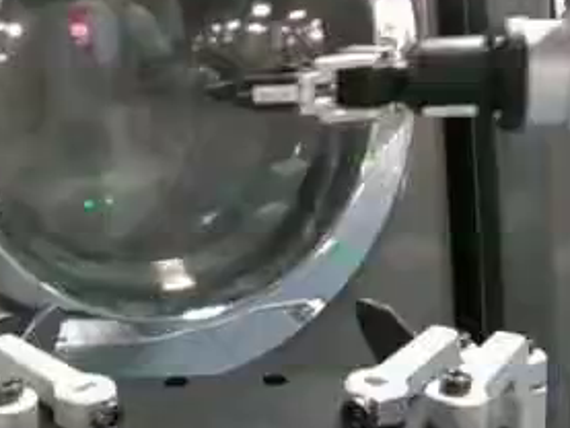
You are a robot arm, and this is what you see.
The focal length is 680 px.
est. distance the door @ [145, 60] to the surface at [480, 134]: 17 in
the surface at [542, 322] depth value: 35 in
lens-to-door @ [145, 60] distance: 24 in
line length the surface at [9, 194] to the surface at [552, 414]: 27 in
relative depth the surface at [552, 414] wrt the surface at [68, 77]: 13 in
